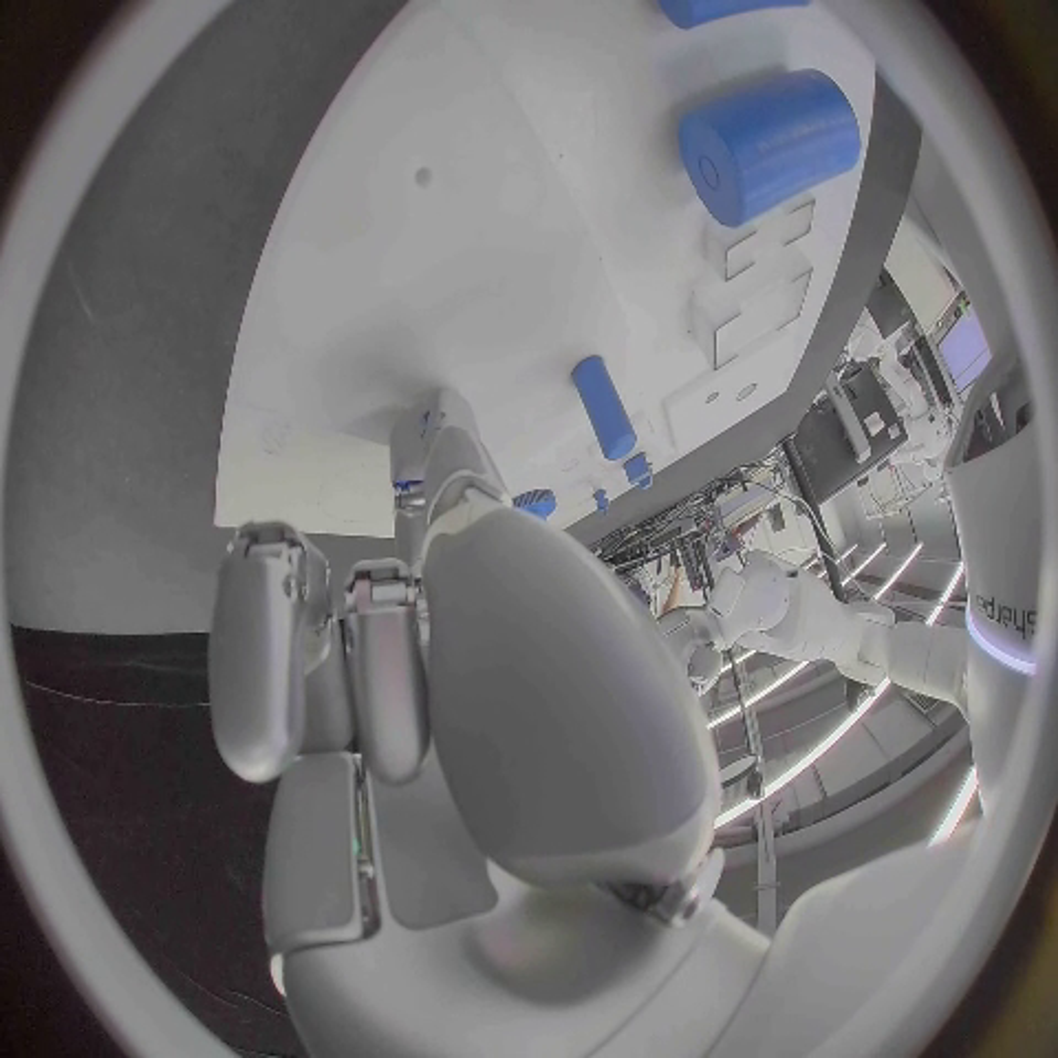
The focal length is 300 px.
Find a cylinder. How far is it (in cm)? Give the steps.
Pixel: (611, 424)
Opposite edges: (582, 360), (624, 454)
Apparent size = sqrt((624 - 582)**2 + (454 - 360)**2) = 103 px
Real size ~ 4.1 cm
Distance = focal length * real size / apparent size = 300 * 4.1 / 103 = 11.9 cm
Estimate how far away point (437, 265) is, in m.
0.076
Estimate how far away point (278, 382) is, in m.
0.081
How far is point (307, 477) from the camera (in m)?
0.133
